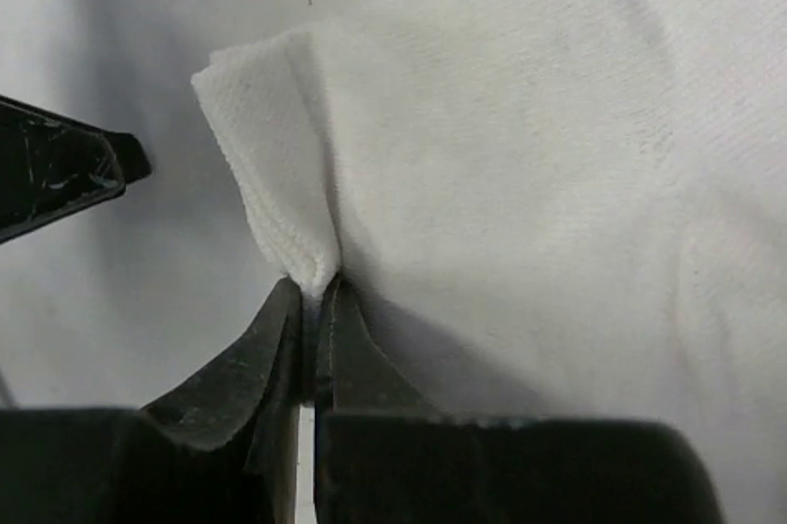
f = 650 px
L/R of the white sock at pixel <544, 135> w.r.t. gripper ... right
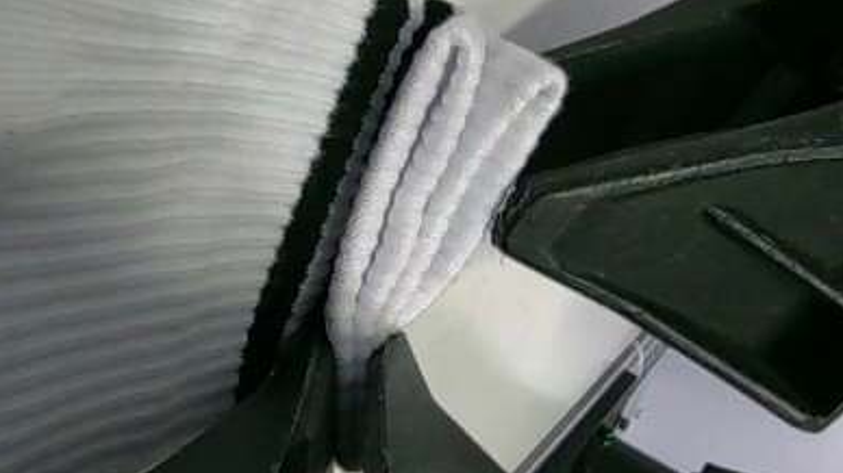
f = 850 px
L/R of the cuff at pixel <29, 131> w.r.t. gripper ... left
